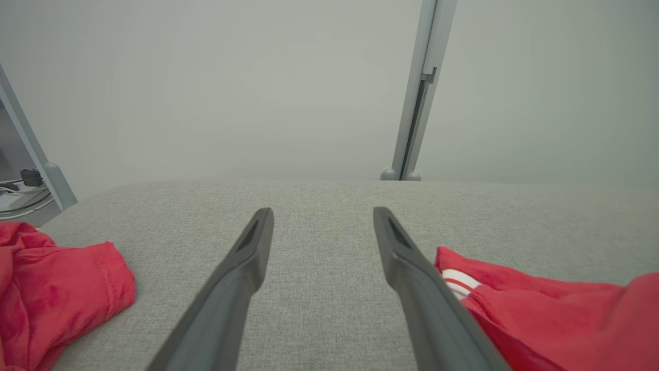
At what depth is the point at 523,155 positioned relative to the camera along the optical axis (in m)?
0.681

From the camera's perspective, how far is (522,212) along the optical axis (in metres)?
0.320

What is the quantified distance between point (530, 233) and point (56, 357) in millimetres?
429

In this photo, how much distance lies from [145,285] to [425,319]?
233 millimetres

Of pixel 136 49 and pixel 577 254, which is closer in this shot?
pixel 577 254

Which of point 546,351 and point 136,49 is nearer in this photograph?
point 546,351

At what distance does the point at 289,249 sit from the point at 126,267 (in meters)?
0.138

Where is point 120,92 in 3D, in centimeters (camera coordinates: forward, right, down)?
(60.1, -51.4, -25.8)

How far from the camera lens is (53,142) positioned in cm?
66.4

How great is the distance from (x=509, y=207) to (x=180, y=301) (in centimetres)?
38.7

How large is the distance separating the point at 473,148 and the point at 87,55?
38.55 inches

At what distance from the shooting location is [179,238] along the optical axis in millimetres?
258

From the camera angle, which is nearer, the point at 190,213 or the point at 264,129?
the point at 190,213

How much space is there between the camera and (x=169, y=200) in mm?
334

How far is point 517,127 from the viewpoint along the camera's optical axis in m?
0.639

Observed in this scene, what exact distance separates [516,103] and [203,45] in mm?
753

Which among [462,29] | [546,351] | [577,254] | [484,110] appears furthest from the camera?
[484,110]

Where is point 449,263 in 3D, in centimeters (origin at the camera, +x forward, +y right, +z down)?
(20.0, 9.7, 5.3)

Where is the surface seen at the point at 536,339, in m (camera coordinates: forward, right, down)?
(0.142, 0.122, 0.084)

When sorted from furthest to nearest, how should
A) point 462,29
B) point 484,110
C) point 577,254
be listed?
point 484,110
point 462,29
point 577,254

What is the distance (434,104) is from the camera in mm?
614

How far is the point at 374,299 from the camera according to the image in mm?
201

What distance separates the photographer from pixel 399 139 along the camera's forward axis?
676mm
